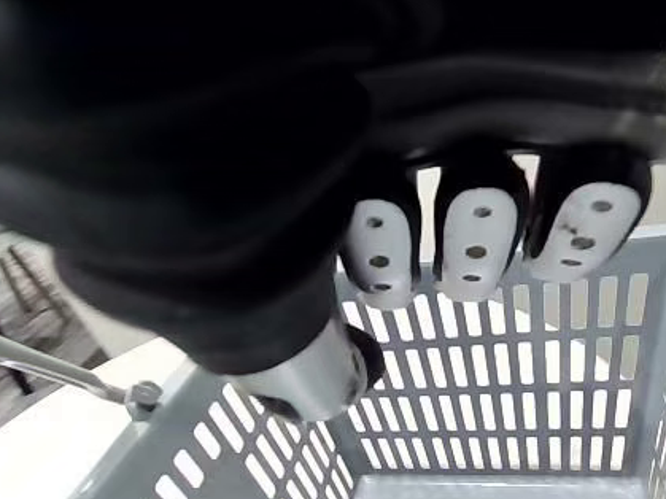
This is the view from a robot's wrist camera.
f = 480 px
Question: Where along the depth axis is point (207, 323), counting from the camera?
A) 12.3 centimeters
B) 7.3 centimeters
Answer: B

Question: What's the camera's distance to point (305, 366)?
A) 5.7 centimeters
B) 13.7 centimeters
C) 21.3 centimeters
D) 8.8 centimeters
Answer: D

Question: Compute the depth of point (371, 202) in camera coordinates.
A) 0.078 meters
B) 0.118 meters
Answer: A

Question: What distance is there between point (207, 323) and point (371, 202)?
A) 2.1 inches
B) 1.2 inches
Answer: B

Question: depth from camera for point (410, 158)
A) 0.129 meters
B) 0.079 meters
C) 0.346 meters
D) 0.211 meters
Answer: B

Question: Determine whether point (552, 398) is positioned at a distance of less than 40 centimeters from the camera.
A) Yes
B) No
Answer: A

